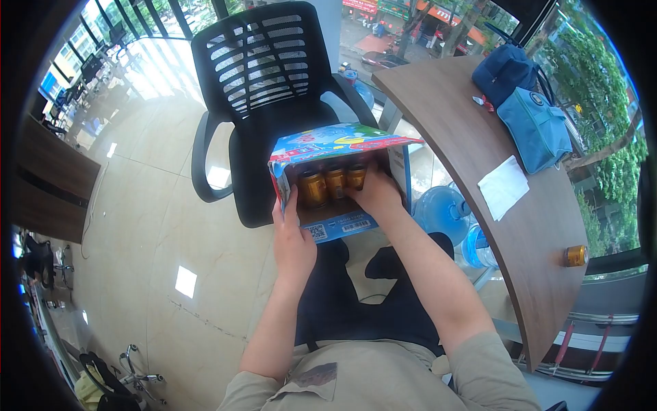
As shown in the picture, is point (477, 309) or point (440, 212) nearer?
point (477, 309)

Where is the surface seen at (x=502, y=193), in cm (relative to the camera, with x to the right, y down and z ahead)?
(38.5, -3.3, 36.2)

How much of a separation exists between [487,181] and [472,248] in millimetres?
808

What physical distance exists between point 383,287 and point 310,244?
0.77m

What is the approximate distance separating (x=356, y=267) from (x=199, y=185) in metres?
0.78

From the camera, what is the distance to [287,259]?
0.36 m

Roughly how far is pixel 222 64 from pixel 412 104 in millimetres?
594

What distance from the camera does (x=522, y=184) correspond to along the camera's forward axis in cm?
37.1

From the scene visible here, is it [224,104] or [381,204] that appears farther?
[224,104]

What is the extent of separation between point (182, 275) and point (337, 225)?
44.61 inches

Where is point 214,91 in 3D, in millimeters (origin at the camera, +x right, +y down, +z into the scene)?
(-401, -392, 544)

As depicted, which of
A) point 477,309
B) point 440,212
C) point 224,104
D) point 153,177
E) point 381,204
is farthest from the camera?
point 153,177

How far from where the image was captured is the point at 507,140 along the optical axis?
0.40 metres

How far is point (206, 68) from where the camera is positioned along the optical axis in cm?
47.1

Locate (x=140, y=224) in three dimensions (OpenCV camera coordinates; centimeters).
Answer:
(-141.4, 11.8, 104.7)

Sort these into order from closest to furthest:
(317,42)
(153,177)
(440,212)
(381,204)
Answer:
(381,204) → (317,42) → (440,212) → (153,177)

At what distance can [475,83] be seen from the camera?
0.43 metres

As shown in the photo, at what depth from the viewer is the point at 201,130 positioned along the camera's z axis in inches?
22.83

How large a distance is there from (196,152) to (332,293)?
0.59 metres

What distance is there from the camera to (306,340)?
0.42 meters

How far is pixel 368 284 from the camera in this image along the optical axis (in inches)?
39.42

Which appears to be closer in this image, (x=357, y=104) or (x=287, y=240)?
(x=287, y=240)

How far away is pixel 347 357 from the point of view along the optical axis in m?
0.33
